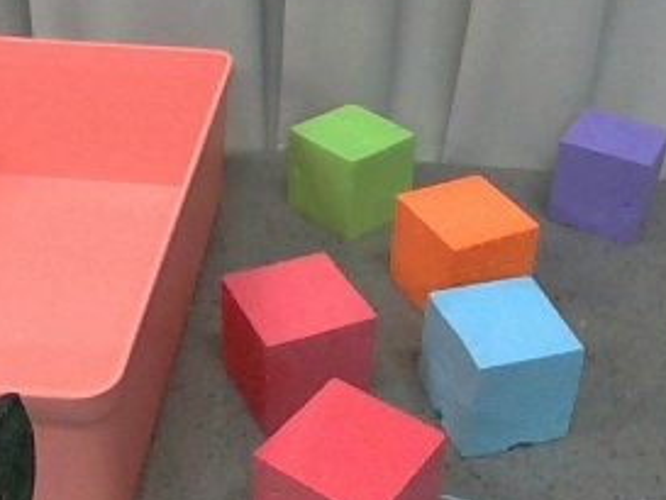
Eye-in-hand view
Need depth of the purple cube at (613, 154) from the camera. Report lengths in cm.
Answer: approx. 62.9 centimeters
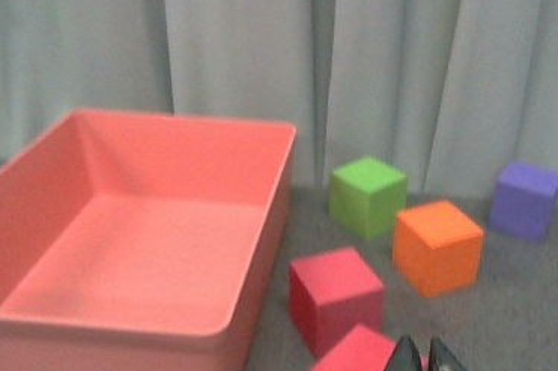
Need depth of the purple cube at (527, 188) from the camera. Report lengths in cm.
Answer: approx. 63.3 centimeters
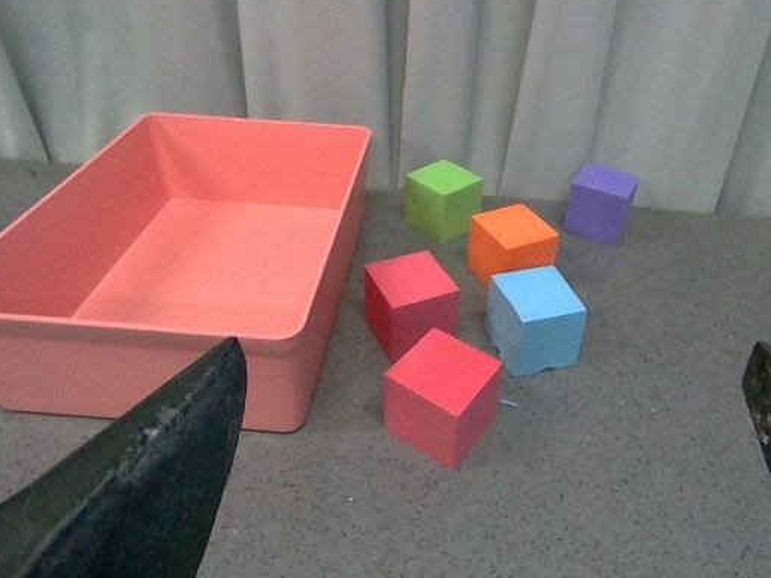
Need depth of the purple cube at (604, 191) from the camera. Report lengths in cm.
Answer: approx. 62.8 centimeters
